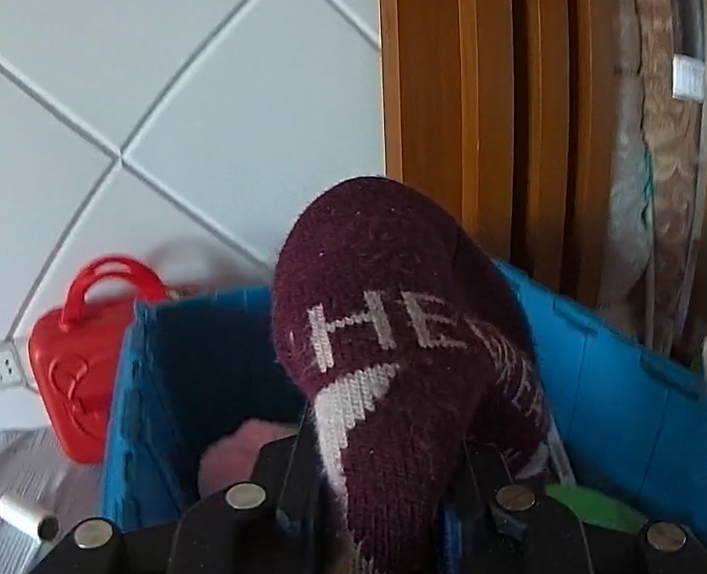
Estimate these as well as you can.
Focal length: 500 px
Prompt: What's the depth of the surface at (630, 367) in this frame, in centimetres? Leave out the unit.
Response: 34.3

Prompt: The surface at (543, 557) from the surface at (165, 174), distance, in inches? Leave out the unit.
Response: 29.4

